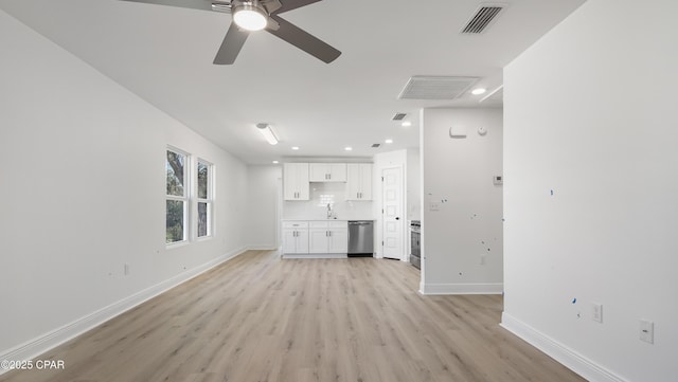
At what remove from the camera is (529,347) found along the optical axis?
2586 mm

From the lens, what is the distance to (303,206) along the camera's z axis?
824 cm

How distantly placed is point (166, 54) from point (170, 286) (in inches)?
125

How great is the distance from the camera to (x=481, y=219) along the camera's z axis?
4.19 m

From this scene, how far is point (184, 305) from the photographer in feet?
12.3

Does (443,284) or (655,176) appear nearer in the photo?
(655,176)

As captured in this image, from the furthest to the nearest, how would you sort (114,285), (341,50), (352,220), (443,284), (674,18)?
(352,220) → (443,284) → (114,285) → (341,50) → (674,18)

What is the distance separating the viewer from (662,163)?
1646 millimetres

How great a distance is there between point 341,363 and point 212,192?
5.06 metres

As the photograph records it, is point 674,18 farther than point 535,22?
No

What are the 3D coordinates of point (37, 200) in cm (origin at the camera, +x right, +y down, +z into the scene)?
(-228, 7, 247)

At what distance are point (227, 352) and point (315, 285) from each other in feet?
7.60

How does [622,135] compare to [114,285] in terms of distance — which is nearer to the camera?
[622,135]

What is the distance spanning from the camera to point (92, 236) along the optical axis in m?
3.03

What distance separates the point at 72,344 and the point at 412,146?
6093mm

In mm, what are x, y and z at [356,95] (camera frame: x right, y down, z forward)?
(201, -1094, 3742)

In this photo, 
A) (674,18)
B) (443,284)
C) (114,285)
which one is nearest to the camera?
(674,18)

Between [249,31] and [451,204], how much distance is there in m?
3.27

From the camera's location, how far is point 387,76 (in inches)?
127

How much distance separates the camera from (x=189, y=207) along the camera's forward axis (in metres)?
5.42

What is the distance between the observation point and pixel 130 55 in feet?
9.11

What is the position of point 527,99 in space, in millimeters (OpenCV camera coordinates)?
(1587, -769, 2754)

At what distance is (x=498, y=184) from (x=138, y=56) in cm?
419
